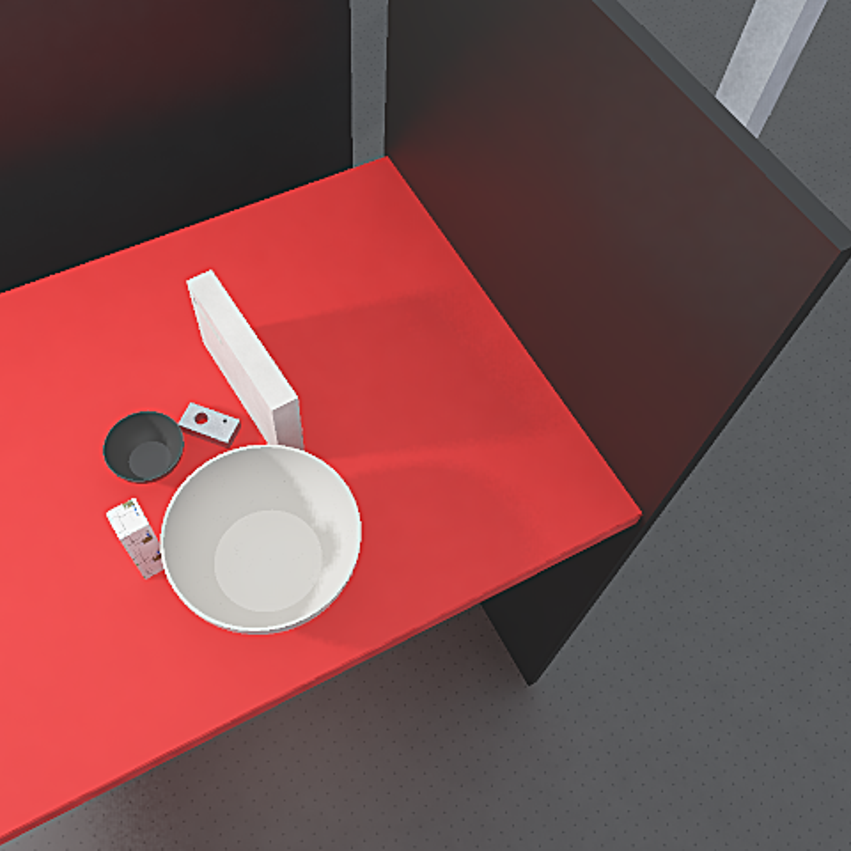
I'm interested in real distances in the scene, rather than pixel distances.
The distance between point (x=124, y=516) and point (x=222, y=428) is 21.2 centimeters.
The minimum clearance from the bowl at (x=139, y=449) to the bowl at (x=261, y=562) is 5.5 centimeters.
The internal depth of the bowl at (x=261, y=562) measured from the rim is 8.2 centimeters.
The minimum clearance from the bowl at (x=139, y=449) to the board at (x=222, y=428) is 1.2 centimeters.
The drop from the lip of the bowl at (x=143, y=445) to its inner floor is 3.8 centimeters.
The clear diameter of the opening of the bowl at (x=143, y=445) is 9.4 centimeters.
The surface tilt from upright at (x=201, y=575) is 41 degrees.
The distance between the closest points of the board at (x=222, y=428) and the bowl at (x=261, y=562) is 6.9 centimeters.
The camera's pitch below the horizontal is 60 degrees.
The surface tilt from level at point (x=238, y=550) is 0 degrees.
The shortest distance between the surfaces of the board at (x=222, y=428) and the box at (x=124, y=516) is 14.3 centimeters.
